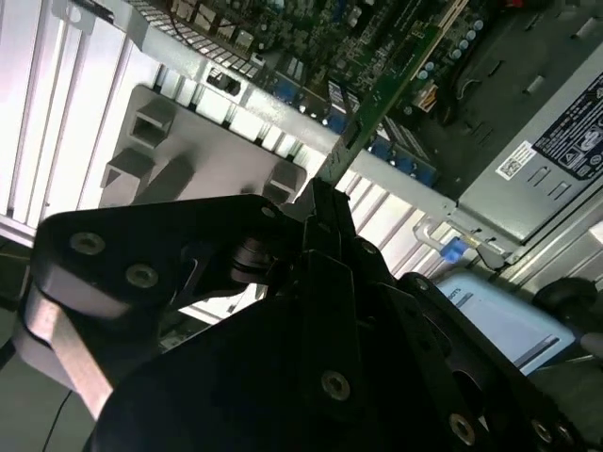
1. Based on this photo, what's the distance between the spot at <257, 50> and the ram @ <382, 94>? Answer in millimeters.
228 mm
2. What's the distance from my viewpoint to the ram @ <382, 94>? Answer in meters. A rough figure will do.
0.16 m
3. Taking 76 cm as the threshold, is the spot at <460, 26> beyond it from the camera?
no
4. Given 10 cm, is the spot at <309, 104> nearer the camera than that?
no
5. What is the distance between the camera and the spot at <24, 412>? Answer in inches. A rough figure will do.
60 in
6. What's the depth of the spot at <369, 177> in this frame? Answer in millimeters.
249 mm
